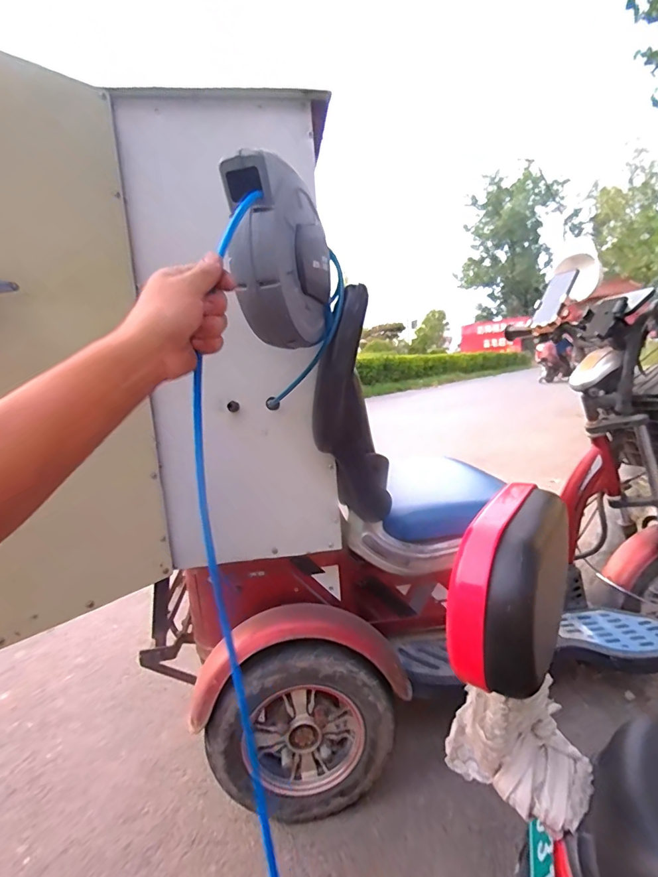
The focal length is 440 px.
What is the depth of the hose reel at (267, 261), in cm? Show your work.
Edge pixels: (266, 150), (288, 350)
Physical size ≈ 24.5 cm
Size in the image = √((288 - 266)² + (350 - 150)²) = 201 px
Depth = focal length × physical size / size in the image = 440 × 24.5 / 201 = 53.6 cm
